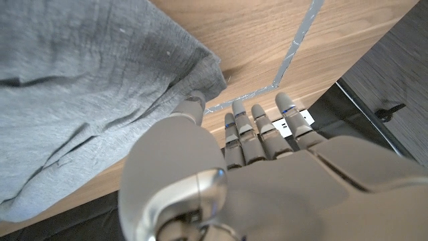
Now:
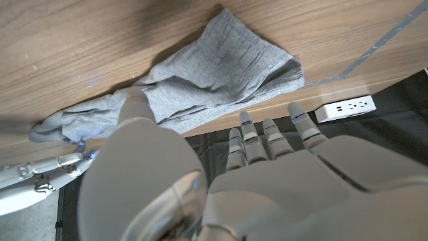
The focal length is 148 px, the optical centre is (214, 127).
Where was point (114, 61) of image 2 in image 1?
out of view
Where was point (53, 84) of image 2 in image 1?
out of view
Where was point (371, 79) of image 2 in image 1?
[301, 91]
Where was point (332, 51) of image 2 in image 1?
[252, 43]
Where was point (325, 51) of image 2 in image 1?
[245, 43]
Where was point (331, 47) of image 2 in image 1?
[249, 35]
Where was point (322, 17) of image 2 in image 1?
out of view
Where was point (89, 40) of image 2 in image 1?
out of view
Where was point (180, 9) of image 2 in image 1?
out of view
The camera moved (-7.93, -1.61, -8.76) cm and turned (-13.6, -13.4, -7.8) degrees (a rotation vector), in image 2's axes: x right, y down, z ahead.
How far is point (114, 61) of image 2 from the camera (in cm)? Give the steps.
Same point in image 1: out of view, so can't triangulate
Depth ≈ 17.6 cm
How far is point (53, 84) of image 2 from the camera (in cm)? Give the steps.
Same point in image 1: out of view, so can't triangulate
Depth ≈ 19.4 cm
